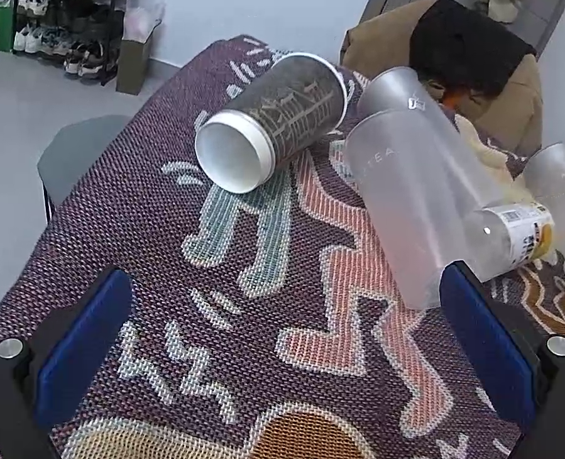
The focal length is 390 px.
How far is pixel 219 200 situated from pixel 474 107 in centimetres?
84.8

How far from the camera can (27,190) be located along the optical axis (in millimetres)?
1105

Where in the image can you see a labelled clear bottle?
(517,237)

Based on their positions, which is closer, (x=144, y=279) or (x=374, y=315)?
(x=144, y=279)

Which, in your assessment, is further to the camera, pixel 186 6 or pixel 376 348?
pixel 186 6

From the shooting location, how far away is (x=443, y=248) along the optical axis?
25.6 centimetres

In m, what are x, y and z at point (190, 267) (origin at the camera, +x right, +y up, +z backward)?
(-0.057, -0.025, -0.239)

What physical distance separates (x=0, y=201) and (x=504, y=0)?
81.20 inches

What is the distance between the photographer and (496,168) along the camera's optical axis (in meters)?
0.482

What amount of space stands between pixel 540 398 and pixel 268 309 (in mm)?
189

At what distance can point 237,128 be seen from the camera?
260mm

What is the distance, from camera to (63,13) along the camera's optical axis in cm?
136.8

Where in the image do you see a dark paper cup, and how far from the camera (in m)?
[278,127], 0.276 m

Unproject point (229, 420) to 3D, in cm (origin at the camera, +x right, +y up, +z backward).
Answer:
(-2.7, -10.1, -18.3)

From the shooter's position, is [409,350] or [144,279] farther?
[409,350]

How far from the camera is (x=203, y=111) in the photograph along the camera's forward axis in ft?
1.138

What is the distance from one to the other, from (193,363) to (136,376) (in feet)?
0.107

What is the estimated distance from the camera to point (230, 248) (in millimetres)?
261

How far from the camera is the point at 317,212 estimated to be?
0.319 metres
